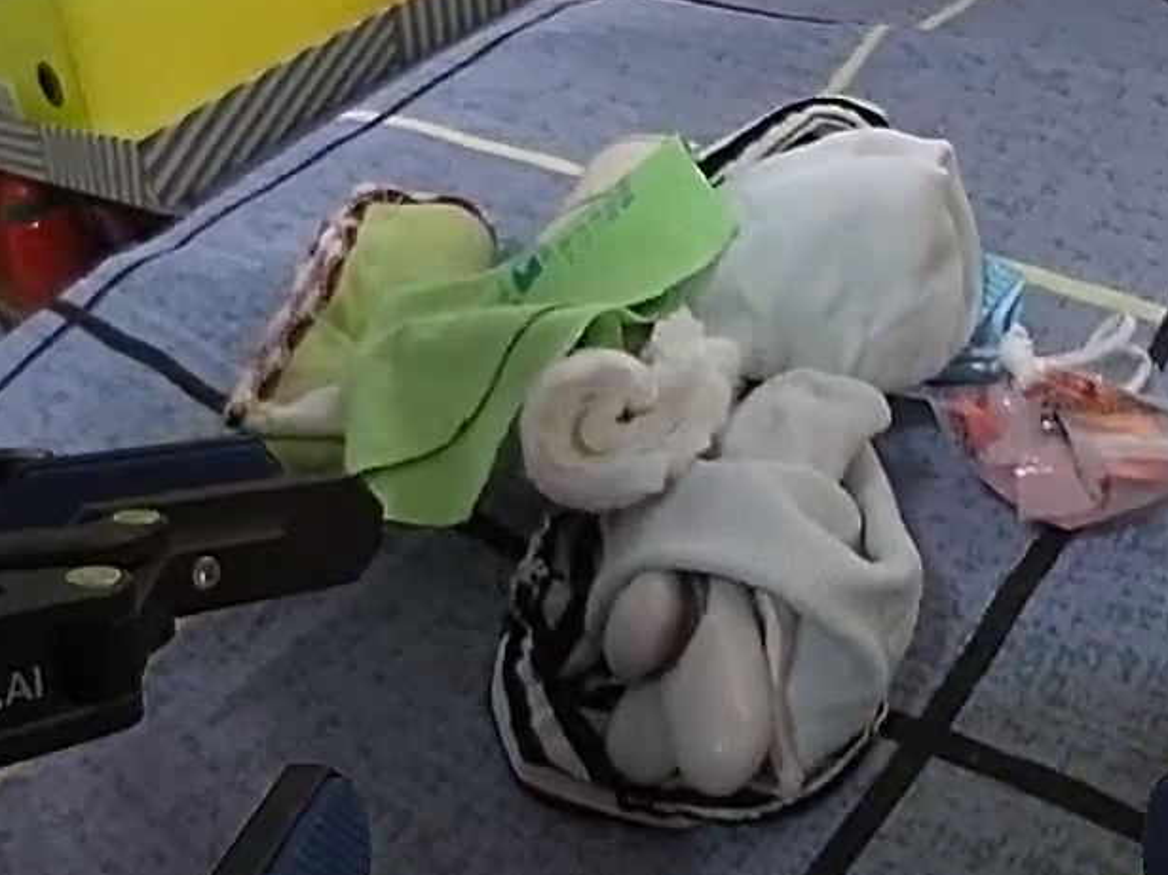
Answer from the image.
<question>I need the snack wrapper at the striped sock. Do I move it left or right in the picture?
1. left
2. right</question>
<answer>1</answer>
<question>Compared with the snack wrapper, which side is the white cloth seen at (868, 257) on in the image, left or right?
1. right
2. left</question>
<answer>2</answer>
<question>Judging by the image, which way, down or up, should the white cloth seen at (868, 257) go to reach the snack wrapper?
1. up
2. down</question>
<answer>2</answer>
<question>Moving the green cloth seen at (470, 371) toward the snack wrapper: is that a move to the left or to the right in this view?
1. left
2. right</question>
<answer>2</answer>
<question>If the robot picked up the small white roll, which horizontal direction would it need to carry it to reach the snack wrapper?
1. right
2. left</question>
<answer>1</answer>
